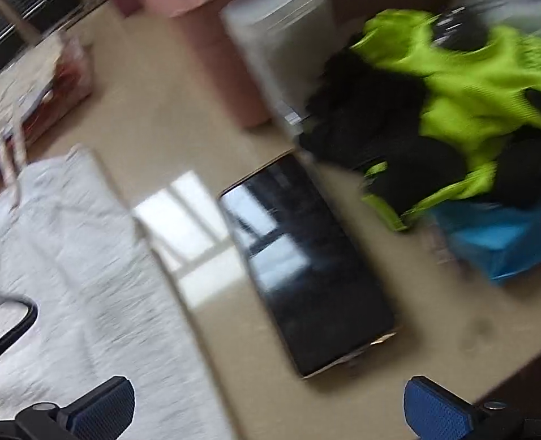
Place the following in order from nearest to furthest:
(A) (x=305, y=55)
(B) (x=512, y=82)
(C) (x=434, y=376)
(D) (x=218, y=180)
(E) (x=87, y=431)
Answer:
1. (E) (x=87, y=431)
2. (B) (x=512, y=82)
3. (C) (x=434, y=376)
4. (A) (x=305, y=55)
5. (D) (x=218, y=180)

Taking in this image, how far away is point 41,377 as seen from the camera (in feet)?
1.011

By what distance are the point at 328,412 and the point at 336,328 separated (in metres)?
0.052

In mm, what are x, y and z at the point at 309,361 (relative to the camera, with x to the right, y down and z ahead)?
(24, 84, 241)

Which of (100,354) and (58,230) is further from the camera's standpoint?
(58,230)

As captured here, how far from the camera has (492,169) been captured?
20.9 cm

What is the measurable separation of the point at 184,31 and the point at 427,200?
7.84 inches

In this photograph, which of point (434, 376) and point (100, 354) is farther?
point (100, 354)

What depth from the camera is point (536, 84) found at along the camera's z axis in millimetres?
190

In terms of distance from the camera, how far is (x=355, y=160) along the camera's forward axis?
24.8cm

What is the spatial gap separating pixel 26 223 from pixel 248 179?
270mm

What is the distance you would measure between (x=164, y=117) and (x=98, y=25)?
35.6cm

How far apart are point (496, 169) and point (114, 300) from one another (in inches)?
11.45

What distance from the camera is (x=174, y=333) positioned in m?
0.289

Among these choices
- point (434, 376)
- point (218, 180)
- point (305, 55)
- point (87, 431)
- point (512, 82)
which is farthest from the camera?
point (218, 180)

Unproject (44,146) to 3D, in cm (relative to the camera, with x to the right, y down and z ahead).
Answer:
(-28.9, -10.2, 48.5)

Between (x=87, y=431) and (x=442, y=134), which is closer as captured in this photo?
(x=87, y=431)

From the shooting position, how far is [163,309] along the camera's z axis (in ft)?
0.989

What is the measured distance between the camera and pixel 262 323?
27.7 centimetres

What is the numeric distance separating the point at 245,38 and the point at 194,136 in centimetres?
15.2

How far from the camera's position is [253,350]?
0.269m

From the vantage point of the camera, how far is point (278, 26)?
0.799 ft

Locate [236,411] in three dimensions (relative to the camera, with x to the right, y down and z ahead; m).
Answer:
(-0.022, 0.123, 0.251)
